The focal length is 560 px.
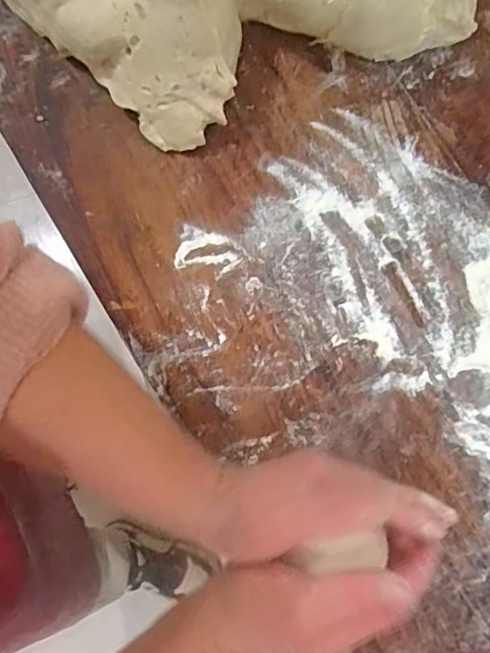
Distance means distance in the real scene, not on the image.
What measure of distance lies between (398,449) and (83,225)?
0.937 ft

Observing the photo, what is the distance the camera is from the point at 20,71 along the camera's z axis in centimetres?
44.6

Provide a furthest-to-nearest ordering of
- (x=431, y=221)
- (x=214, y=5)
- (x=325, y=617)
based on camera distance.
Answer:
(x=431, y=221) > (x=214, y=5) > (x=325, y=617)

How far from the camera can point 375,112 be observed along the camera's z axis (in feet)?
1.426

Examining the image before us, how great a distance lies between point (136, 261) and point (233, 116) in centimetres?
14.0

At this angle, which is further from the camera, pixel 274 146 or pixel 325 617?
pixel 274 146

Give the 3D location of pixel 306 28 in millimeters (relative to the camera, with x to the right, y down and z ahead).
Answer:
(49, -234, 423)

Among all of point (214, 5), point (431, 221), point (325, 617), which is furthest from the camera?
point (431, 221)

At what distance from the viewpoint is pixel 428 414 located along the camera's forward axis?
398 millimetres

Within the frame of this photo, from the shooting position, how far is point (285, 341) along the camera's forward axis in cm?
41.0

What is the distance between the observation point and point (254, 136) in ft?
1.419

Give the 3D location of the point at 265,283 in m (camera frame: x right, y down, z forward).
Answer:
(0.016, -0.033, 0.417)

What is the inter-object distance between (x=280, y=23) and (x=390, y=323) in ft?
0.832

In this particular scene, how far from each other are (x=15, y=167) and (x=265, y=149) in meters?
1.248

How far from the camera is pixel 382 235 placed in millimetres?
420

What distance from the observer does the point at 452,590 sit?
1.244 feet

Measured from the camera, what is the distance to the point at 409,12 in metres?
0.387

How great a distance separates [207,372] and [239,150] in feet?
0.575

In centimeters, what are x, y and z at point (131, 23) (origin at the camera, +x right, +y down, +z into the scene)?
(-8.0, -21.6, 39.0)

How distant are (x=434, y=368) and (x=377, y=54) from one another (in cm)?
25.0

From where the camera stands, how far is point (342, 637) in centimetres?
30.1

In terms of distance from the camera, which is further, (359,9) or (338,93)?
(338,93)
